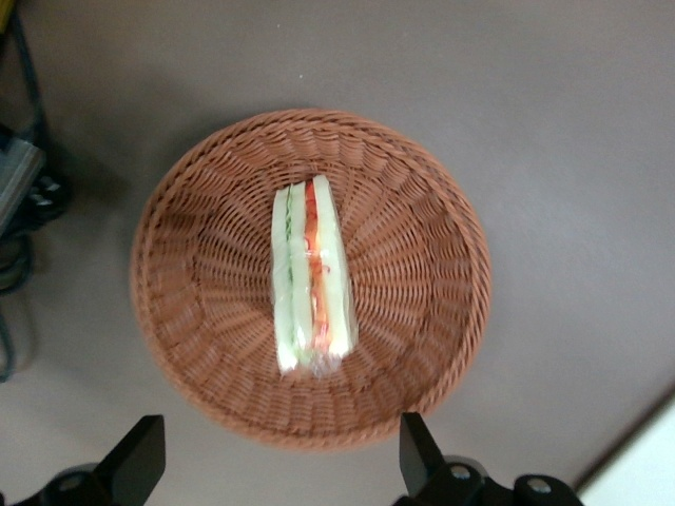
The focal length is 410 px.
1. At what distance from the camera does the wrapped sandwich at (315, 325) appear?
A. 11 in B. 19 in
A
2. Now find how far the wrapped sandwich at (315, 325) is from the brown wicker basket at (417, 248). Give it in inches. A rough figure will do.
5 in
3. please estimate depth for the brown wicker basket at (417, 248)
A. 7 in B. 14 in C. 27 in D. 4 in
B
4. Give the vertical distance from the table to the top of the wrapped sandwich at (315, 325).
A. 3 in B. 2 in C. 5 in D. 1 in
C
